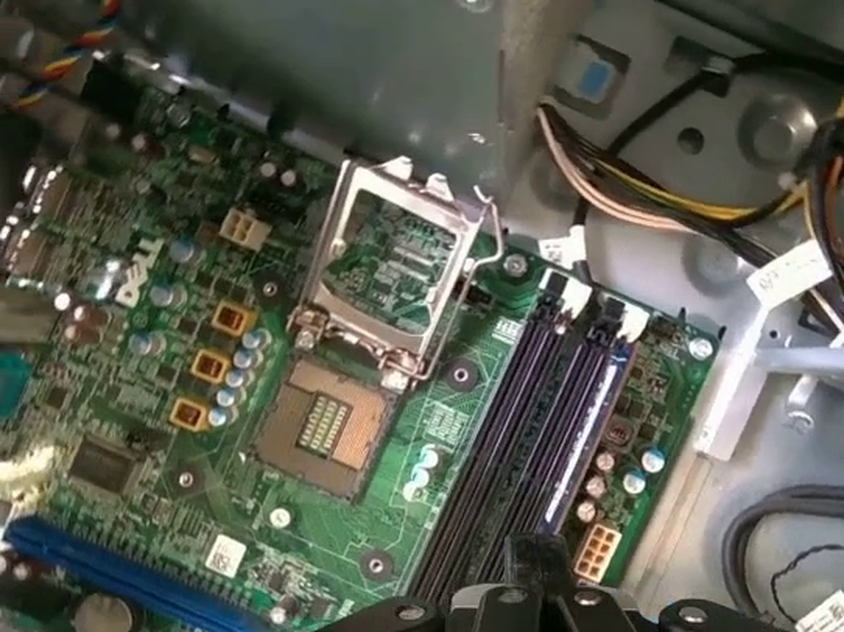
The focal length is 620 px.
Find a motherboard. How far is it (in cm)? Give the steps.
Position in the image: (296, 394)
Endpoints: (33, 319), (620, 575)
Span in the image = √((620 - 33)² + (575 - 319)²) = 640 px
True span ≈ 22.7 cm
Distance from the camera = focal length · true span / span in the image = 620 · 22.7 / 640 = 22.0 cm
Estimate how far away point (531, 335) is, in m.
0.216
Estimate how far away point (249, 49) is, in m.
0.163
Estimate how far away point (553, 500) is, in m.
0.208
